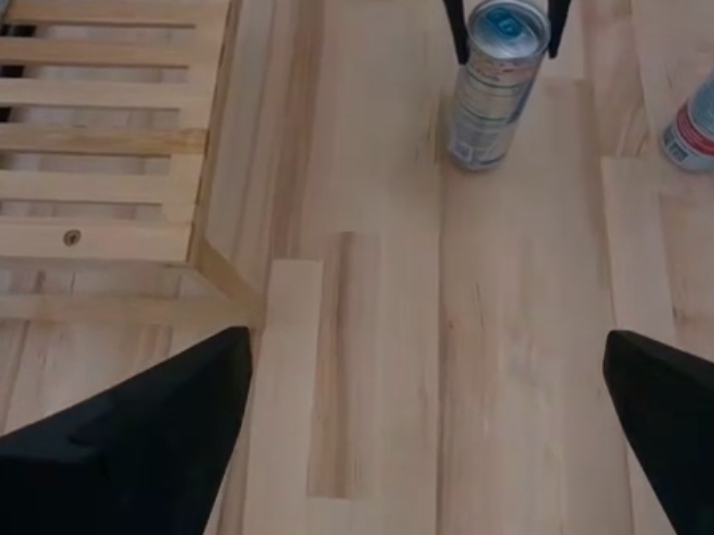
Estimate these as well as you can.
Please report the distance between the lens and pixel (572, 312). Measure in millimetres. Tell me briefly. Pixel (572, 312) appears at a camera distance of 395 mm.
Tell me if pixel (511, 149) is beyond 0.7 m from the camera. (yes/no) no
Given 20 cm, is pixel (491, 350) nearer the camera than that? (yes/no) no
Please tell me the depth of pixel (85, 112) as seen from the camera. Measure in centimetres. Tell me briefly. The depth of pixel (85, 112) is 29.6 cm.
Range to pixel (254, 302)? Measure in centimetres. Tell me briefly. The depth of pixel (254, 302) is 37.8 cm.
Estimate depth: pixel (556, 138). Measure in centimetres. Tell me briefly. Measured from the camera, pixel (556, 138) is 44.3 cm away.
